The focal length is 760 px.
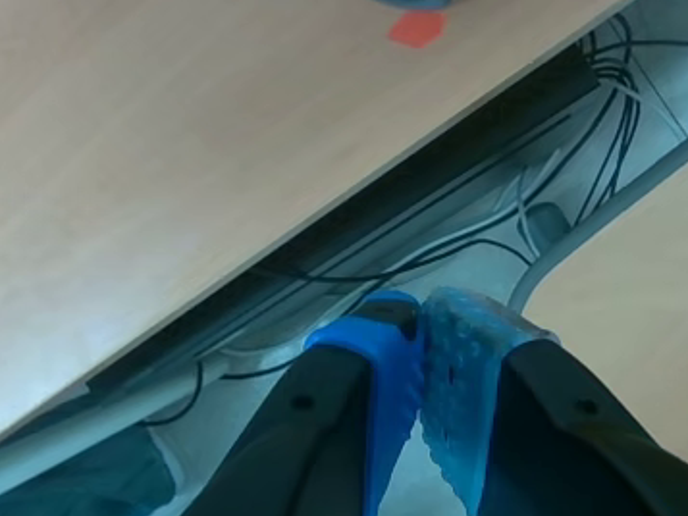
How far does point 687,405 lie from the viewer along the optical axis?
1.160 ft

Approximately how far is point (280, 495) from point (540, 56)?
342 millimetres

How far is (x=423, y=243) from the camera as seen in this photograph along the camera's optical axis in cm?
106.8

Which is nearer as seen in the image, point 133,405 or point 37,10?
point 37,10

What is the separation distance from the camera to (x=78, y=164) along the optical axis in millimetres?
443

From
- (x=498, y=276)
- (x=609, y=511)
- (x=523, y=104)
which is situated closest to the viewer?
(x=609, y=511)

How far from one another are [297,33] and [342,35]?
0.080 ft

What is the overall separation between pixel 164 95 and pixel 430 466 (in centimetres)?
83.4

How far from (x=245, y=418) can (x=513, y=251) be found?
0.49 metres

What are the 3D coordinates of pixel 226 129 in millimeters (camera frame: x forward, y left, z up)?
(418, 64, 69)

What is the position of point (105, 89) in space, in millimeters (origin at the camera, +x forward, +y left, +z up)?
(435, 135, 95)

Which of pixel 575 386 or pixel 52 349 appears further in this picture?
pixel 52 349

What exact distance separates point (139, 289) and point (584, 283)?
9.68 inches

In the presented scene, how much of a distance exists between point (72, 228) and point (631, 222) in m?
0.31

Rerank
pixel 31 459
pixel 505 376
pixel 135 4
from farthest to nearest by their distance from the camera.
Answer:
pixel 31 459
pixel 135 4
pixel 505 376

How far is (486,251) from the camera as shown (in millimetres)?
1083

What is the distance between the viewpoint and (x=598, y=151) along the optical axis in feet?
3.27

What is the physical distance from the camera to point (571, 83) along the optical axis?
0.53 metres

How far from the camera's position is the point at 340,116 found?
0.40 metres

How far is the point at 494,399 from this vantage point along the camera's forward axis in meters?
0.11

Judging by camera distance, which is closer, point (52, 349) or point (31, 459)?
point (52, 349)

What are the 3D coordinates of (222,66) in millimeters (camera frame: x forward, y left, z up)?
(416, 66, 103)

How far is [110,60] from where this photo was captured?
0.43 metres
